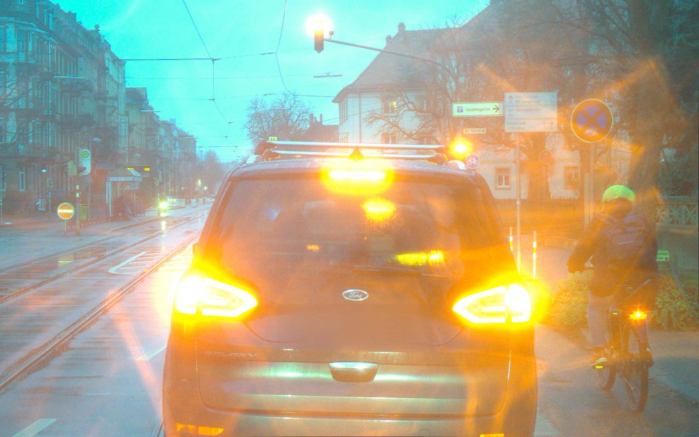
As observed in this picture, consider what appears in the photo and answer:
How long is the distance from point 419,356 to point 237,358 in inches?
31.9

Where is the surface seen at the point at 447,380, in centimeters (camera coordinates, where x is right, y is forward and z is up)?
(44, 549, -73)

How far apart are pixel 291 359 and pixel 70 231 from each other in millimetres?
42827

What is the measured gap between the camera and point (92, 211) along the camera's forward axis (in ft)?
155

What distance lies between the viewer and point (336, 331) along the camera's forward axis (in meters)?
5.52

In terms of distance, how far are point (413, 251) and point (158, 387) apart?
1.27m

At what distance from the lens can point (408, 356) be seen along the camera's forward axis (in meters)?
5.49

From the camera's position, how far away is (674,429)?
8739mm

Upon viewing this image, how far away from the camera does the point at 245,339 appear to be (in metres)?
5.51

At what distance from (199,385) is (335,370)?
612 mm

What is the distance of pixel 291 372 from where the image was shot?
555 centimetres

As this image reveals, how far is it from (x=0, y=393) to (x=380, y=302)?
5.12 m

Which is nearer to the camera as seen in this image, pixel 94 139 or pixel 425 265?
pixel 425 265

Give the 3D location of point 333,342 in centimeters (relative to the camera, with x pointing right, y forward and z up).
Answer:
(-6, 550, -56)

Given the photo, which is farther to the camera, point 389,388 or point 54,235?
point 54,235

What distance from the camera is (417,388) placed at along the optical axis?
5460mm

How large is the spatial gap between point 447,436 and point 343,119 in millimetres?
1465

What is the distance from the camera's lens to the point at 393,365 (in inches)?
217

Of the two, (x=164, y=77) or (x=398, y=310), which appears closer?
(x=398, y=310)

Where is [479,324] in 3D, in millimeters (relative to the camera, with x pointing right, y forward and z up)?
(590, 5564, -488)

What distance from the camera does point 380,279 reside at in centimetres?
554
